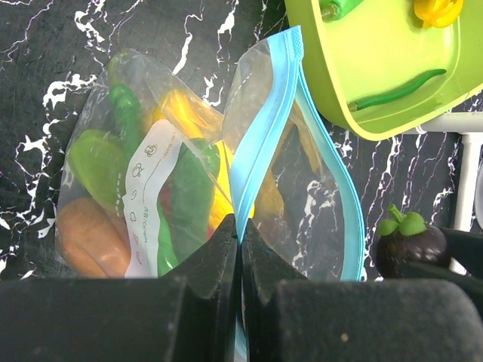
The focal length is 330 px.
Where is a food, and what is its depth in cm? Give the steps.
Location: (410, 240)
Endpoints: (377, 245), (441, 232)
Apparent size = √((441 − 377)² + (245 − 232)²) = 65 px
Real size ≈ 5.5 cm
Depth = focal length × real size / apparent size = 330 × 5.5 / 65 = 27.9 cm
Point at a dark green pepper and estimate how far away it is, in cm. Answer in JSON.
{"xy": [192, 184], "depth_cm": 19.2}
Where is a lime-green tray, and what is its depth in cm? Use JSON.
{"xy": [370, 49], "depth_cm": 46.0}
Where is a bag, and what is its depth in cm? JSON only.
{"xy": [175, 165], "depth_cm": 20.0}
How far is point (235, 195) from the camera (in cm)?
13.3
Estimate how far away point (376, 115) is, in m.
0.446
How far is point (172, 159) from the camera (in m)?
0.202
